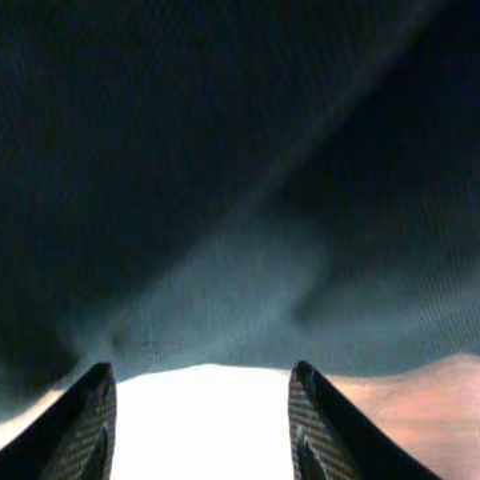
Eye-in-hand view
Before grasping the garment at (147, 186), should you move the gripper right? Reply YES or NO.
NO
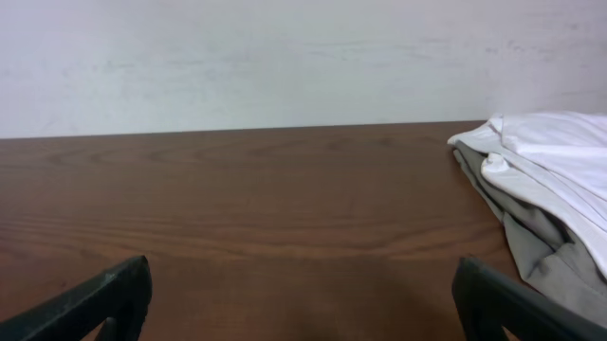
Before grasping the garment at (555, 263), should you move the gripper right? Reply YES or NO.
YES
